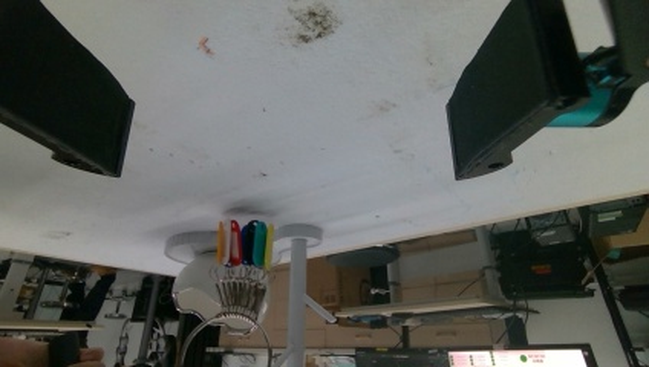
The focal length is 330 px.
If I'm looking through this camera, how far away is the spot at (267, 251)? 362 mm
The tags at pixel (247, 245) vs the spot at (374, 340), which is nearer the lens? The tags at pixel (247, 245)
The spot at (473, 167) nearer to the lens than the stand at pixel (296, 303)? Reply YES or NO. YES
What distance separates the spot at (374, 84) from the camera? 193 mm
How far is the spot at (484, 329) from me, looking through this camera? 1750 mm
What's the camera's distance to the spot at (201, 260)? 441 mm
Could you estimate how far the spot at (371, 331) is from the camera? 2108 mm
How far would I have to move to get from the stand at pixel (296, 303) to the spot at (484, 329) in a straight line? 1739 mm
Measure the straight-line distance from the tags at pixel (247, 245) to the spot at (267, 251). 22 mm
